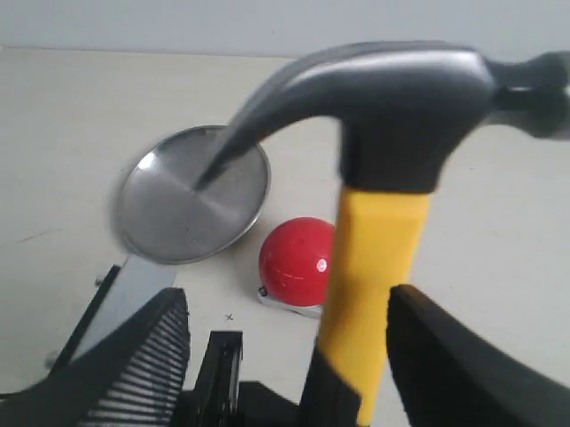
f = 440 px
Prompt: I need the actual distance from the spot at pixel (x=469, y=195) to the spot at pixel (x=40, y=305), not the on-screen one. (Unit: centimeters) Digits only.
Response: 52.6

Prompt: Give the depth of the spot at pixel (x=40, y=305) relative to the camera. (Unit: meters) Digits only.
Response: 0.550

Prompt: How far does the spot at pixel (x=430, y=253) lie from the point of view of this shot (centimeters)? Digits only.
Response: 45.3

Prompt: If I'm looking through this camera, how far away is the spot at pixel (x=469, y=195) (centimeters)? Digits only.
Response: 47.7

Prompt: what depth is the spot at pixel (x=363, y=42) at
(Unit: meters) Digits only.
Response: 0.611

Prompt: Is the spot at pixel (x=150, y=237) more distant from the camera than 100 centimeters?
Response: No

